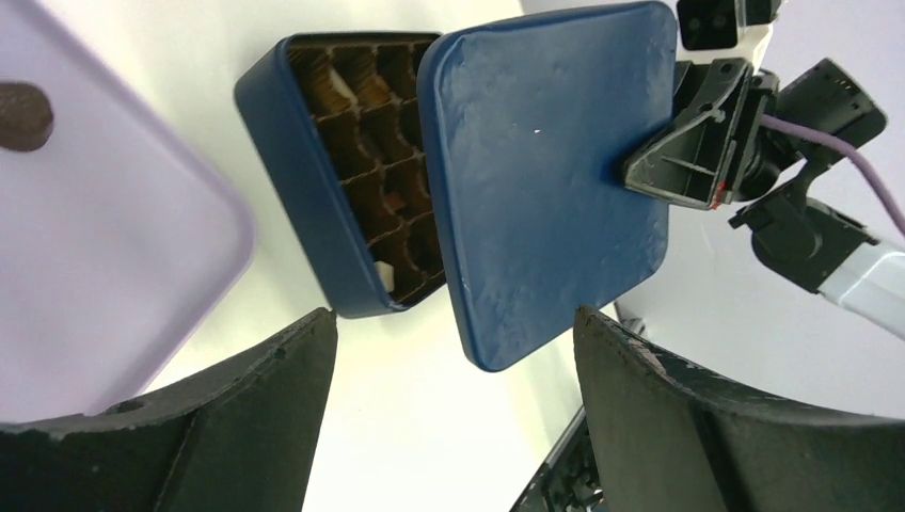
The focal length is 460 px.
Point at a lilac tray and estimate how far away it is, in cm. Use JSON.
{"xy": [127, 228], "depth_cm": 23.6}
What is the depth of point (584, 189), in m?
0.267
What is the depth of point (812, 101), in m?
0.338
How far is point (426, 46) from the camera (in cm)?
38.0
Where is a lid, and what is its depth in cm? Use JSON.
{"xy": [544, 85], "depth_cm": 23.2}
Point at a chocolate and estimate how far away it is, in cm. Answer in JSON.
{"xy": [27, 114], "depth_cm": 20.3}
